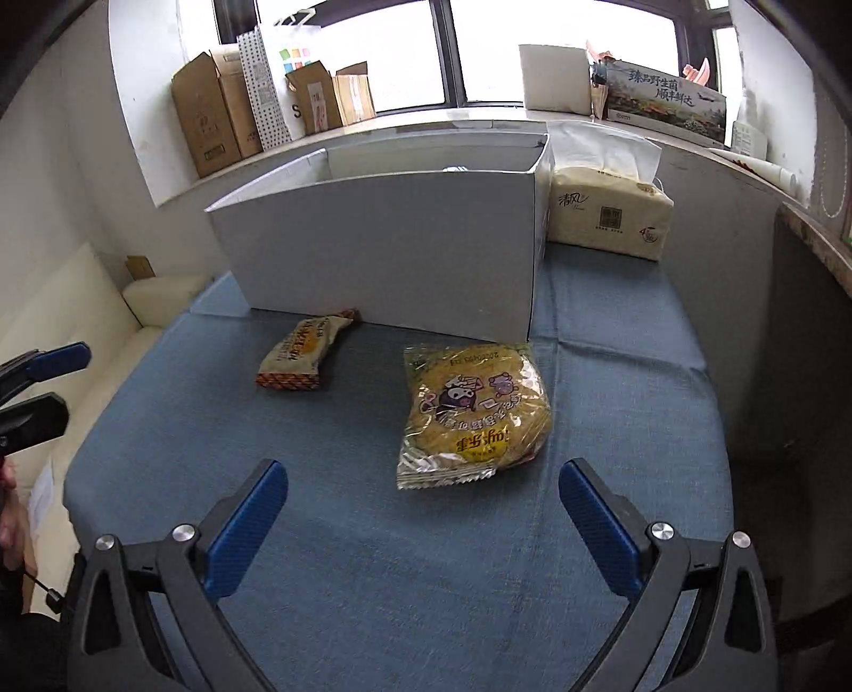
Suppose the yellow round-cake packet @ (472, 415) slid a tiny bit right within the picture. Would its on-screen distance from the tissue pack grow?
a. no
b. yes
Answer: a.
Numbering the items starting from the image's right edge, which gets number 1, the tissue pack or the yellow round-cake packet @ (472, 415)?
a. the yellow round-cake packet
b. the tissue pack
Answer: b.
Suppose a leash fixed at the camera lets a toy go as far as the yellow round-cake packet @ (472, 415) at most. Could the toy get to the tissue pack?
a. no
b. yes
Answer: a.
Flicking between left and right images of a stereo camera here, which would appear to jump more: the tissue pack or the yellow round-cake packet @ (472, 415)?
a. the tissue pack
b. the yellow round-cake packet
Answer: b.
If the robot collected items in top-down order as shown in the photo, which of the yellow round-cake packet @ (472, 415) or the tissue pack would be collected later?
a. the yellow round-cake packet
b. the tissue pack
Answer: a.
